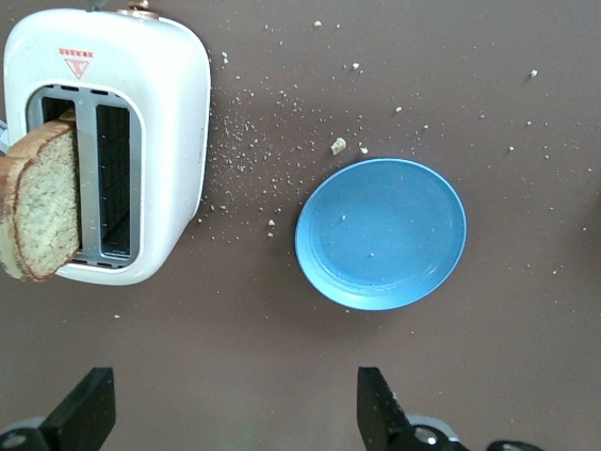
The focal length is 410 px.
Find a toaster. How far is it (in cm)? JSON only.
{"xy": [168, 87], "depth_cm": 30.6}
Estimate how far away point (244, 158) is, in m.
0.477
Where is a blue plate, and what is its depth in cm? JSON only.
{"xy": [382, 235], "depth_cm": 50.2}
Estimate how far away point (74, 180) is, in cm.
33.1
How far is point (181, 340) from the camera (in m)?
0.588
